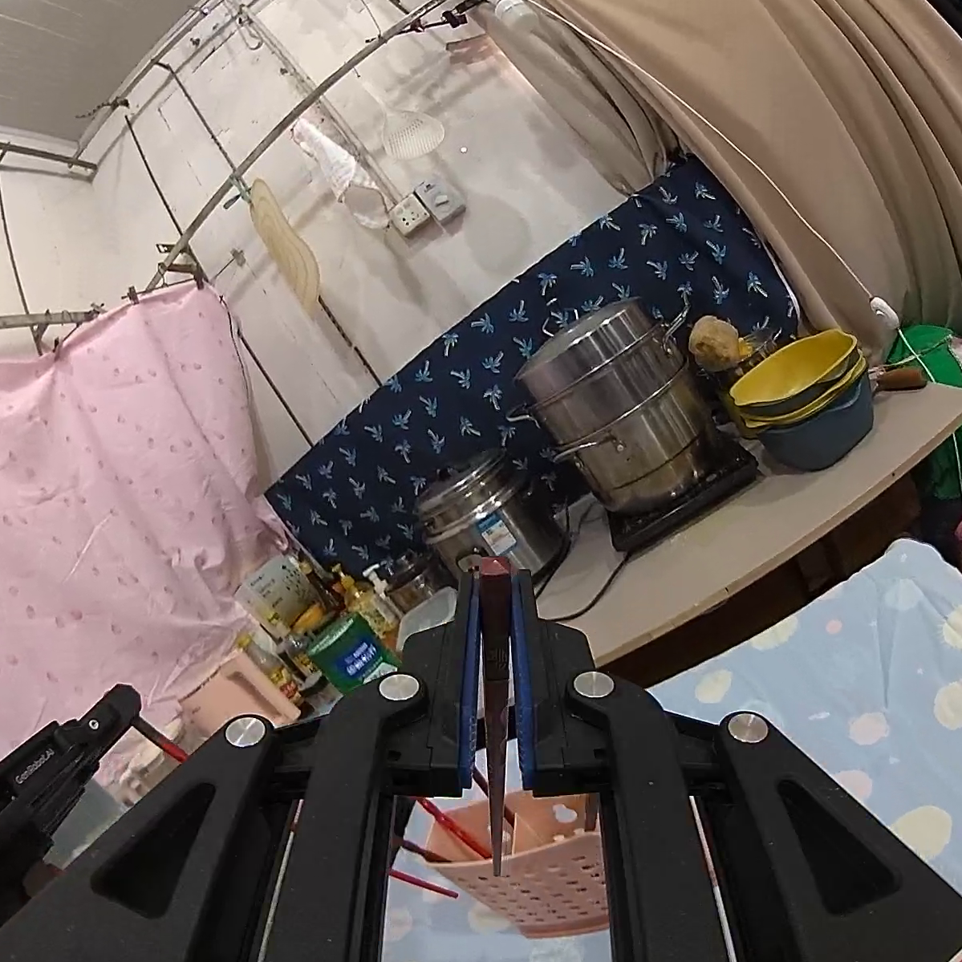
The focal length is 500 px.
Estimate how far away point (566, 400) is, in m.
0.789
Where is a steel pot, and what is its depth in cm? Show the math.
Location: (482, 511)
Opposite edges: (439, 554), (535, 498)
Span in pixels = √((535 - 439)² + (554 - 498)²) = 111 px
Real span ≈ 22.0 cm
Depth = focal length · real span / span in pixels = 500 · 22.0 / 111 = 99.1 cm
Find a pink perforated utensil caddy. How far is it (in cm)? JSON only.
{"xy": [549, 888], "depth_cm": 25.5}
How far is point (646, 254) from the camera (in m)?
1.019
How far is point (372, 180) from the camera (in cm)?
91.3
